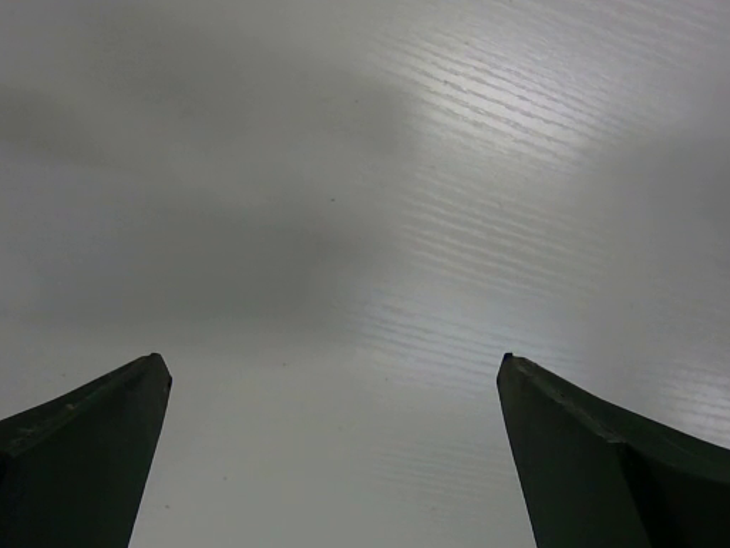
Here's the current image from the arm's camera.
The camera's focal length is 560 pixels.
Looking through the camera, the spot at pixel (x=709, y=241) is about 22.3 cm away.
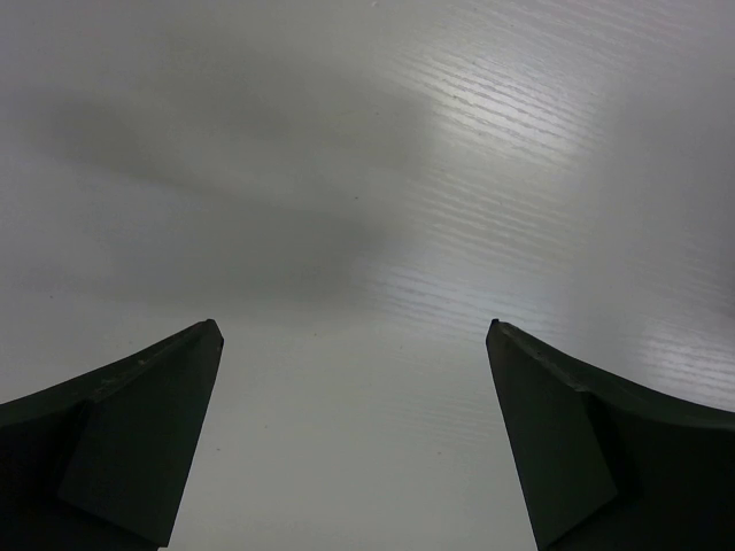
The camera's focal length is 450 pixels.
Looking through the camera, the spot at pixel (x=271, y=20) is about 16.3 cm away.
